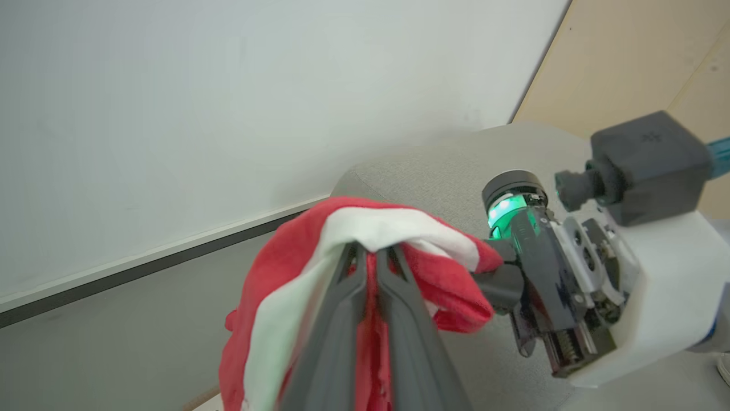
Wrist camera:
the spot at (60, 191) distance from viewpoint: 448 millimetres
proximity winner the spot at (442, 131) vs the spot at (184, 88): the spot at (184, 88)
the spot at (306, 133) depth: 730 millimetres
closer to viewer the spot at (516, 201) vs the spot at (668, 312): the spot at (668, 312)
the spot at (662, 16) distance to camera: 836 millimetres
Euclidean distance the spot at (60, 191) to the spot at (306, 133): 496 millimetres
